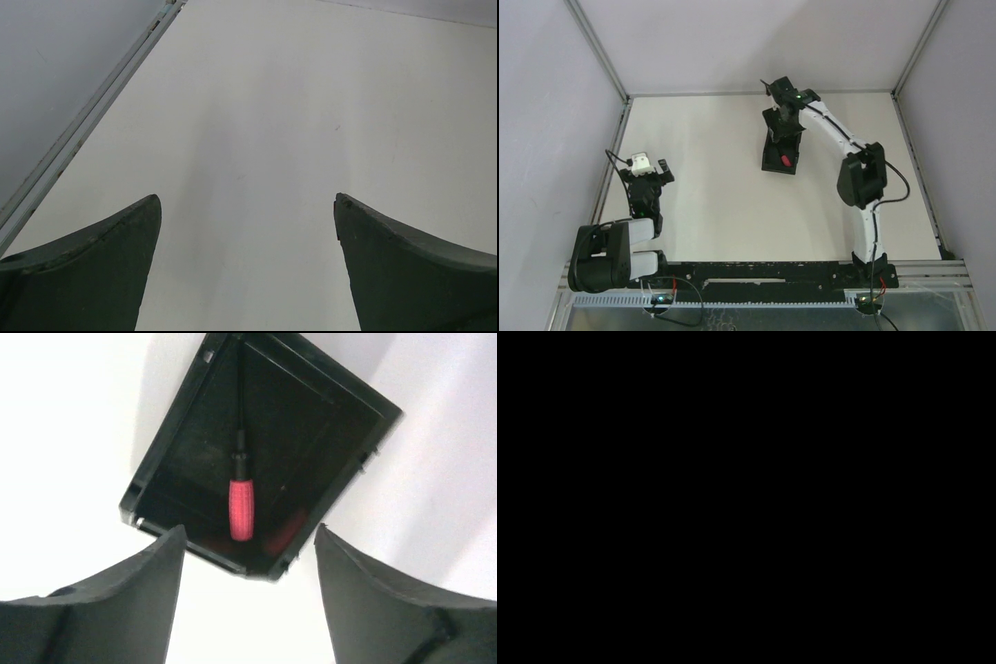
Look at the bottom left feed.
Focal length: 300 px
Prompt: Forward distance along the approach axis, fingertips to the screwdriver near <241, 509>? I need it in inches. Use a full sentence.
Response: Projected onto the approach axis, the distance from the fingertips to the screwdriver near <241, 509> comes to 3 in.

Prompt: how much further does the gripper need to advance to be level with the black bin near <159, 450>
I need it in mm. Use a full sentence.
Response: The axial distance from the jaws to the black bin near <159, 450> is 61 mm.

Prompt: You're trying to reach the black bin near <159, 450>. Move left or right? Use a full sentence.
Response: For alignment with the black bin near <159, 450>, the direction of travel is left.

